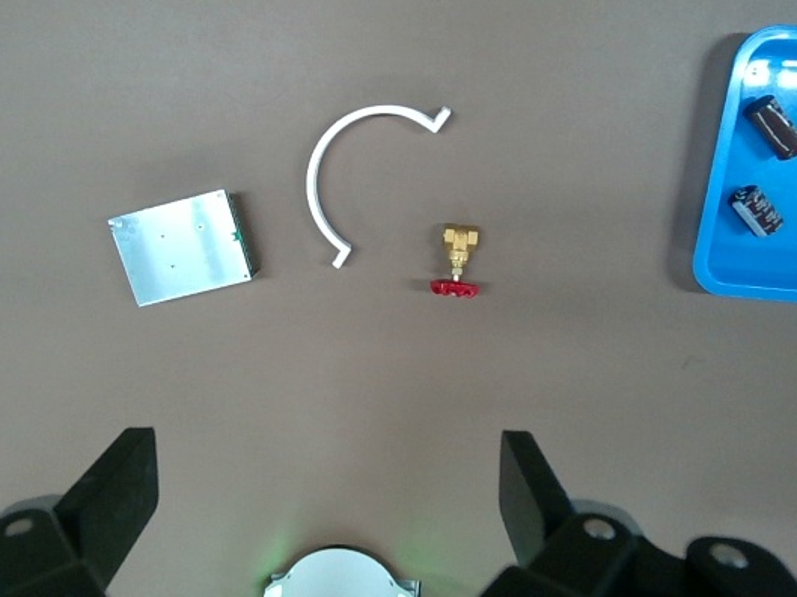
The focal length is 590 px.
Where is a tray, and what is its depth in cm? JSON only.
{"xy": [790, 62], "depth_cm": 57.2}
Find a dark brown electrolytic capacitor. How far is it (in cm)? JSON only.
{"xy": [767, 113], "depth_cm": 56.3}
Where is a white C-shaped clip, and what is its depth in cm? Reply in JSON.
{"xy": [409, 113], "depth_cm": 58.8}
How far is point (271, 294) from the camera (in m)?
0.653
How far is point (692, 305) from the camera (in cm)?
63.1
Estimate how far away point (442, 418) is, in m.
0.675
